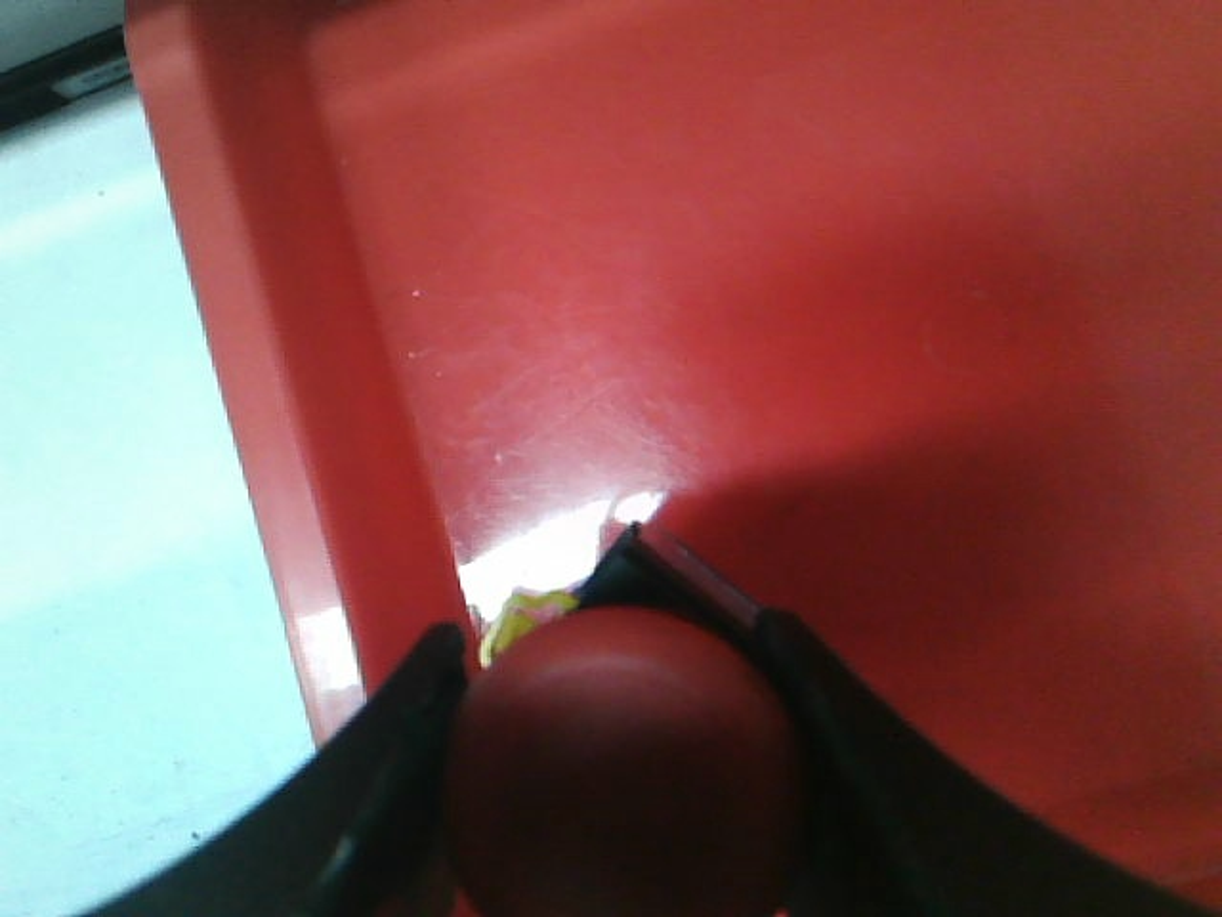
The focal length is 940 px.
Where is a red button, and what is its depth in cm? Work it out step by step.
Pixel: (621, 755)
Edge pixels: (451, 762), (799, 762)
Apparent span = 799 − 451 = 348 px
Physical span ≈ 3.3 cm
Distance from the camera = focal length × physical span / apparent span = 940 × 3.3 / 348 = 8.9 cm
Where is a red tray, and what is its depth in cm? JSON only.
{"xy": [860, 287], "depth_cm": 19.1}
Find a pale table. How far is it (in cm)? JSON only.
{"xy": [96, 480], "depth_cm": 21.1}
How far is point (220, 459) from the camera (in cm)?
20.7
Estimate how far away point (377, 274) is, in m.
0.200
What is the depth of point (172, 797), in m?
0.207
